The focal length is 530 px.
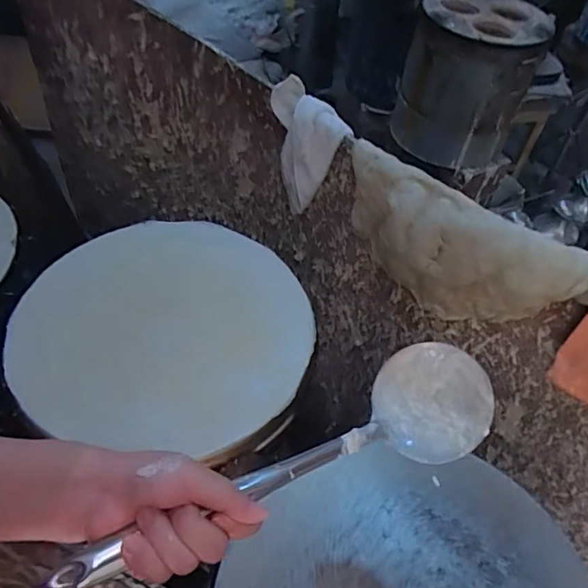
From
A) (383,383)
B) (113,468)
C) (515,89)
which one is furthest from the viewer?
(515,89)

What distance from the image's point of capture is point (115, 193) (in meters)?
1.502

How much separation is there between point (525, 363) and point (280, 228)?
1.636ft

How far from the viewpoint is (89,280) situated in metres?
0.763

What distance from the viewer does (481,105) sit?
154.6cm

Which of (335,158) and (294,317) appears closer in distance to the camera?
(294,317)

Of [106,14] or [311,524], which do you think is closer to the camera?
[311,524]

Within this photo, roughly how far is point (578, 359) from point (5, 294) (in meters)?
0.760

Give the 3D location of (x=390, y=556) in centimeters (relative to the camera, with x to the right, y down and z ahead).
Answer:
(9.7, 26.5, 53.0)

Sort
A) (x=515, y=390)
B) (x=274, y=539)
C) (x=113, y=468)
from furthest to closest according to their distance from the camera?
1. (x=515, y=390)
2. (x=274, y=539)
3. (x=113, y=468)

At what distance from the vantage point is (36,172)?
123.6 centimetres

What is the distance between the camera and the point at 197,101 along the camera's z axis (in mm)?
1018

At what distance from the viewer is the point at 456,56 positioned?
1.504 meters

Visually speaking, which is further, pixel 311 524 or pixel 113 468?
pixel 311 524

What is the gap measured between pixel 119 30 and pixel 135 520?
1058mm

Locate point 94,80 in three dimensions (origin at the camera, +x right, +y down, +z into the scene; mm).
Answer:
(-471, -503, 1282)

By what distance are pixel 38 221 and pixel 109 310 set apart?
0.696m

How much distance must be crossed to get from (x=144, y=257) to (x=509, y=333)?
0.537m

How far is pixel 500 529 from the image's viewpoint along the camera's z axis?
1.844 ft

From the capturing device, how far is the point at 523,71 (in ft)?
4.823

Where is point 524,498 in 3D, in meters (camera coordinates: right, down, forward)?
(0.260, 0.231, 0.593)

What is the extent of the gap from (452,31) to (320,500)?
136.9cm

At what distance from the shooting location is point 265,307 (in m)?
0.739
